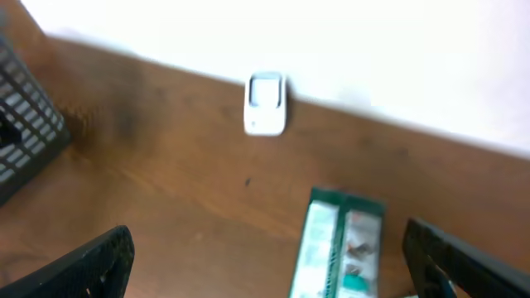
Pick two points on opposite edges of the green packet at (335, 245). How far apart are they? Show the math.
Physical size ≈ 13.8 cm
Edge pixels: (300, 242), (379, 249)
Size in the image = √((379 − 300)² + (249 − 242)²) = 79 px
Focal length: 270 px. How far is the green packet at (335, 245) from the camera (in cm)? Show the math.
Distance = focal length × physical size ÷ size in the image = 270 × 13.8 ÷ 79 = 47.2 cm
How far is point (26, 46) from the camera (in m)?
0.835
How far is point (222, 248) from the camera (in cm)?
48.3
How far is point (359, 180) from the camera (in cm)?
55.7
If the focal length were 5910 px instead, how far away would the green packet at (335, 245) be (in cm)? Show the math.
Distance = focal length × physical size ÷ size in the image = 5910 × 13.8 ÷ 79 = 1032.4 cm
